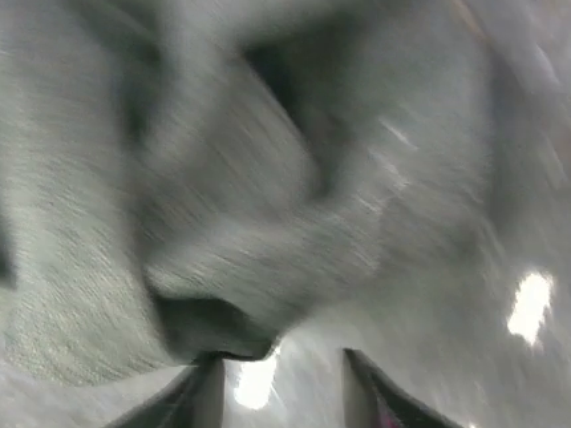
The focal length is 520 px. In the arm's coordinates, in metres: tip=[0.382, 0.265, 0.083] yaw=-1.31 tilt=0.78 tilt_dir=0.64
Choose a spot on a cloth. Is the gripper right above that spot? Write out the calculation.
Cloth: pixel (101, 186)
Going straight down, the gripper lands at: (338, 316)
Error right in the image ≈ -0.054 m
Error up in the image ≈ 0.050 m
Image right, in the arm's axes = (cos(yaw), sin(yaw)) = (cos(-1.31), sin(-1.31)) = (0.258, -0.966)
Image up, in the arm's axes = (-sin(yaw), cos(yaw)) = (0.966, 0.258)
Move = error right * image right + error up * image up = -0.054 * (0.258, -0.966) + 0.050 * (0.966, 0.258) = (0.034, 0.065) m
New position = tip + move = (0.382, 0.265) + (0.034, 0.065) = (0.416, 0.330) m
Distance to move = sqrt(0.034^2 + 0.065^2) = 0.073 m
Lined up (within 0.02 m)? 0.073 >= 0.02, so no
